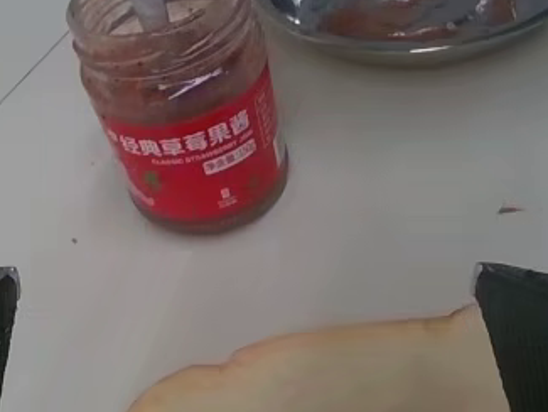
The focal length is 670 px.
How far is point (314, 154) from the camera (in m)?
0.241
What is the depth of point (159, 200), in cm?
21.4
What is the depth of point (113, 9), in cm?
19.2
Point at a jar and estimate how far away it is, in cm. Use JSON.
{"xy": [182, 93], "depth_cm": 18.2}
